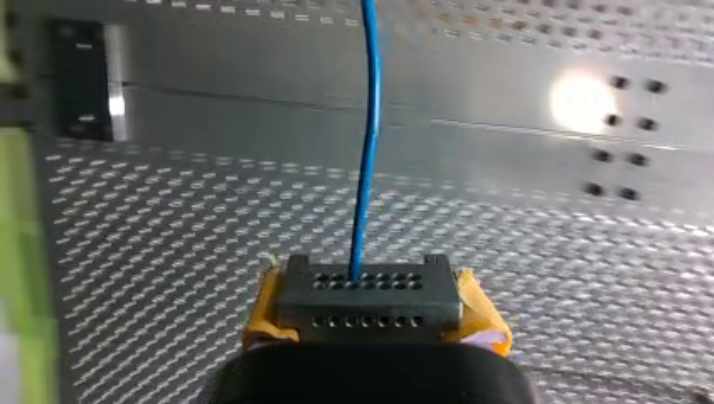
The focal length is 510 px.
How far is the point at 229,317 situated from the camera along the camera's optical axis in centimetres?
49.9

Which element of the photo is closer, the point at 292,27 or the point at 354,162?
the point at 292,27

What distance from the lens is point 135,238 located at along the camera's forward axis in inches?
18.78

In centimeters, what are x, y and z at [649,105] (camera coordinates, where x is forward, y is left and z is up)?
(41.8, -23.8, 9.1)

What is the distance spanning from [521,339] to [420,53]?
0.284 m

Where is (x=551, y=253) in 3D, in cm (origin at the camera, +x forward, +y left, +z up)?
(46.2, -17.5, -3.4)

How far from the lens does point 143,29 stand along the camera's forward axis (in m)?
0.416

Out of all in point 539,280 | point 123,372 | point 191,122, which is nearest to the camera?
point 191,122

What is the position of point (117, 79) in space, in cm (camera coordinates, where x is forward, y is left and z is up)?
(43.0, 20.4, 11.5)

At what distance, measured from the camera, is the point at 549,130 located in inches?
16.86

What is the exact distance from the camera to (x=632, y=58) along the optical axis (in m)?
0.408

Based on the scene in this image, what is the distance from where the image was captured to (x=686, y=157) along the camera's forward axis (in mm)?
430

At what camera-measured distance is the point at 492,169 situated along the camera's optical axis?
441 millimetres

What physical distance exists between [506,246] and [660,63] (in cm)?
19.3

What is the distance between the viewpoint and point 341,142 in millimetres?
439

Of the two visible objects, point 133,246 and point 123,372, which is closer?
point 133,246

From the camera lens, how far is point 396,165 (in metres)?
0.444

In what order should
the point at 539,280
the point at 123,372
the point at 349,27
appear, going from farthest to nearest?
the point at 123,372 → the point at 539,280 → the point at 349,27

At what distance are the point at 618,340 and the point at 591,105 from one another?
22.8 cm

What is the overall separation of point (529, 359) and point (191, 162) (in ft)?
1.215

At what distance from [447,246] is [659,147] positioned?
19.6 cm

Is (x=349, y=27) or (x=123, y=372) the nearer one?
(x=349, y=27)

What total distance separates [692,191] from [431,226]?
8.85 inches
